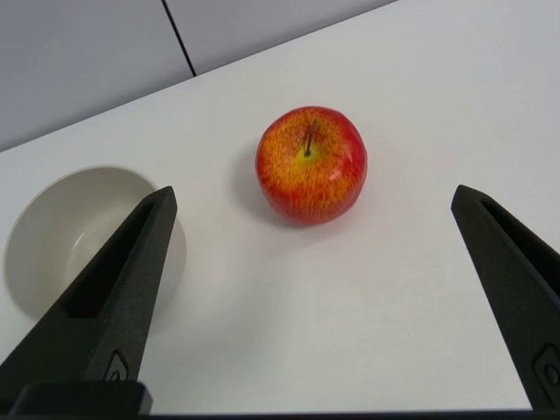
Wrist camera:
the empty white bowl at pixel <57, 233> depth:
28 centimeters
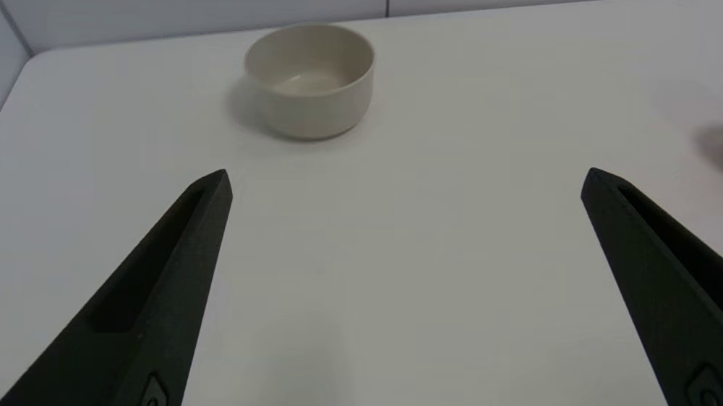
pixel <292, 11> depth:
54 centimeters
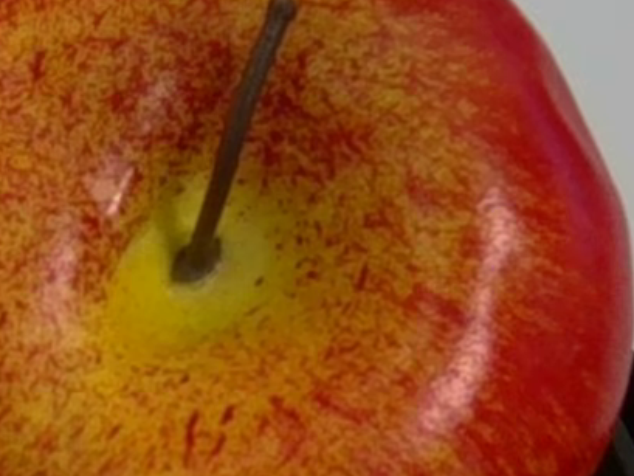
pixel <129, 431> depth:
7 centimeters
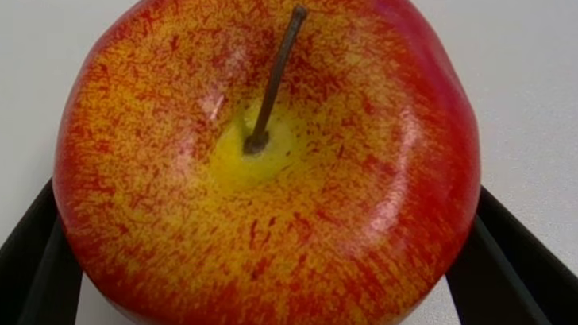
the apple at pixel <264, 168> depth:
8 centimeters
